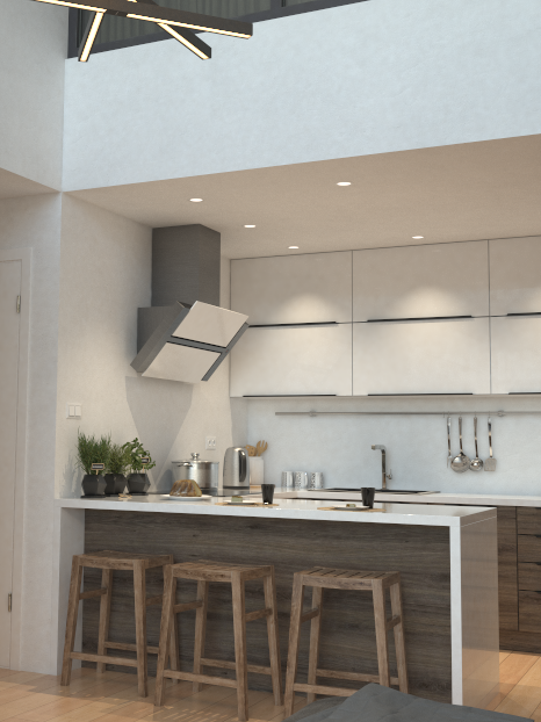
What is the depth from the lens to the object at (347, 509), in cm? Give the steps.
Opposite edges: (317, 507), (384, 510)
Real size parallel to the image plane: about 29.9 cm
Apparent size = sqrt((384 - 317)^2 + (510 - 507)^2) = 67 px
Focal length: about 1030 px
Distance = focal length * real size / apparent size = 1030 * 29.9 / 67 = 459.7 cm
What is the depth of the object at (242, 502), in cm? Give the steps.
Opposite edges: (219, 503), (262, 504)
Real size parallel to the image plane: about 20.0 cm
Apparent size = sqrt((262 - 219)^2 + (504 - 503)^2) = 43 px
Distance = focal length * real size / apparent size = 1030 * 20.0 / 43 = 479.1 cm
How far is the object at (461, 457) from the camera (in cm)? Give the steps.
Opposite edges: (476, 416), (476, 471)
Real size parallel to the image plane: about 34.8 cm
Apparent size = 471 - 416 = 55 px
Distance = focal length * real size / apparent size = 1030 * 34.8 / 55 = 651.7 cm
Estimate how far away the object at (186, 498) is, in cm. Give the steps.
Opposite edges: (160, 498), (212, 498)
Real size parallel to the image plane: about 26.0 cm
Apparent size = 212 - 160 = 52 px
Distance = focal length * real size / apparent size = 1030 * 26.0 / 52 = 515.0 cm
